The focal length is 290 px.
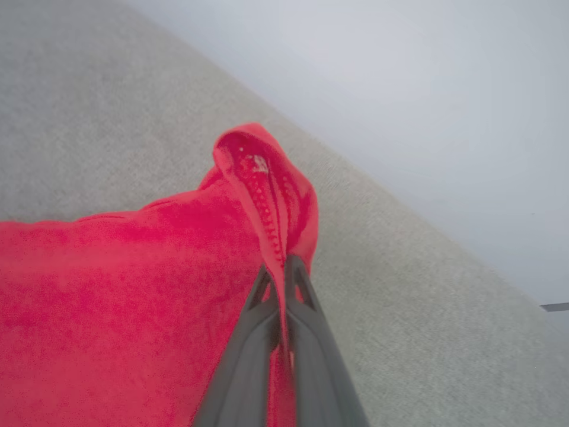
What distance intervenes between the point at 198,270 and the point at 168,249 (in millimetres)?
24

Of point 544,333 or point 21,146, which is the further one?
point 544,333

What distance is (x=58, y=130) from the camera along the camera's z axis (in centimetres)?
20.4

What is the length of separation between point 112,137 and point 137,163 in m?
0.03

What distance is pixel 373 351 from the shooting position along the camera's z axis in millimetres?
205

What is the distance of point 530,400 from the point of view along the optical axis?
9.04 inches

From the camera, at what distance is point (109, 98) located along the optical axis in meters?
0.23

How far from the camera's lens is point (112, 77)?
23.3cm

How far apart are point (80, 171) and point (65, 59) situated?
10.9cm

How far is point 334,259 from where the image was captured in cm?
22.3

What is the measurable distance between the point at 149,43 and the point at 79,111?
9.6 cm

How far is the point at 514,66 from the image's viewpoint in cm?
24.6

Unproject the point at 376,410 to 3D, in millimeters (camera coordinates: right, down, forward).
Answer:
(60, 129, 192)

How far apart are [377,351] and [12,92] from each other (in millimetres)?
326

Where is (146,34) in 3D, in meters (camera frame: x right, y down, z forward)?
(-0.129, -0.166, 0.264)

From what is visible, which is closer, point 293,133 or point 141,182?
point 141,182

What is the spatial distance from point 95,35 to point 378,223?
295 millimetres

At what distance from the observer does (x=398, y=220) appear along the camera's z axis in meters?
0.26

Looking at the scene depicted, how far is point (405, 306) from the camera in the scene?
22.6 cm

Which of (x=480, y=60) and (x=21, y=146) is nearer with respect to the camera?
(x=21, y=146)

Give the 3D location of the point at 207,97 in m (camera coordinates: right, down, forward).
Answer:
(-0.067, -0.100, 0.252)
